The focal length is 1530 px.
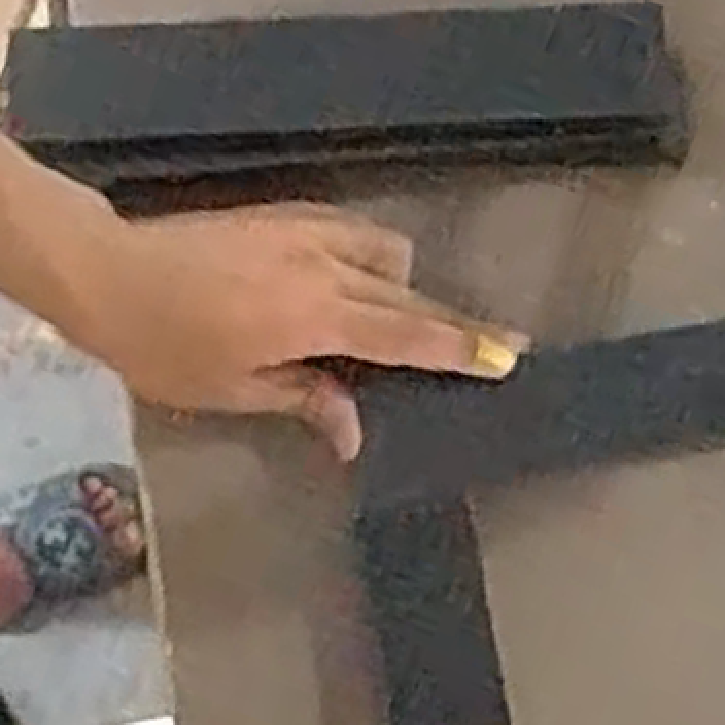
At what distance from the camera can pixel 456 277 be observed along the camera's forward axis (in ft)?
2.258

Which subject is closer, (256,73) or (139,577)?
(256,73)

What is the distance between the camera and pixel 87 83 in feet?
2.185

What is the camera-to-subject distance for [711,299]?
692 mm

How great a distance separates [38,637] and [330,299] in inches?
41.14

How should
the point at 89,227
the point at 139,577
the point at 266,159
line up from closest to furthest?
1. the point at 89,227
2. the point at 266,159
3. the point at 139,577

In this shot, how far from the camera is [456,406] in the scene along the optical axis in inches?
26.70

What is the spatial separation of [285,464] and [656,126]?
22.2 cm

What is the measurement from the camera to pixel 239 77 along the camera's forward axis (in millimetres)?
670

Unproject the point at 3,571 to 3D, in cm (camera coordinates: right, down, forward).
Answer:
(-35.8, 20.8, 154.2)

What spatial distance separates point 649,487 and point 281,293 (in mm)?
186

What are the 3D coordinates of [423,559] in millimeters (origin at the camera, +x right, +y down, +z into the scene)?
(27, 86, 670)

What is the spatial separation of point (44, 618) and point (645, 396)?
1037mm

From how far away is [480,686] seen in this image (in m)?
0.660

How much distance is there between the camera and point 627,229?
0.703m

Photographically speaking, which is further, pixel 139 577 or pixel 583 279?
pixel 139 577

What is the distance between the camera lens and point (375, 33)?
672 mm

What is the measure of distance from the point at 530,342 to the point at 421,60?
134 mm

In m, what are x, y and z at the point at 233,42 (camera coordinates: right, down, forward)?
(-0.056, -0.141, 0.667)

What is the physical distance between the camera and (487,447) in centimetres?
67.6

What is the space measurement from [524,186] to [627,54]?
0.079 m

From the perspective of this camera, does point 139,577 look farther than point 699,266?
Yes

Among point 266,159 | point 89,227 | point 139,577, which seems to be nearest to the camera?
point 89,227
